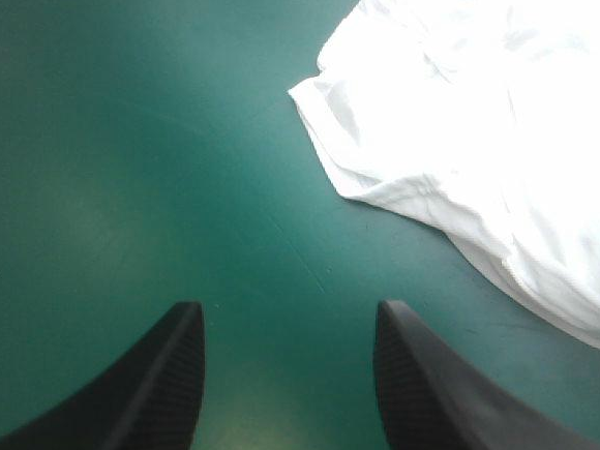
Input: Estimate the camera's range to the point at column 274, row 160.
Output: 38.4 cm.
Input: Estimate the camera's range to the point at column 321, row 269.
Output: 36.4 cm.
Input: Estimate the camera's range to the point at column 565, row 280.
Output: 31.6 cm.
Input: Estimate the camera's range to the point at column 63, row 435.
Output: 6.7 cm.
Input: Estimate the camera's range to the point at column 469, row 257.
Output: 34.1 cm.
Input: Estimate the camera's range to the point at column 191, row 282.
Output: 38.7 cm.
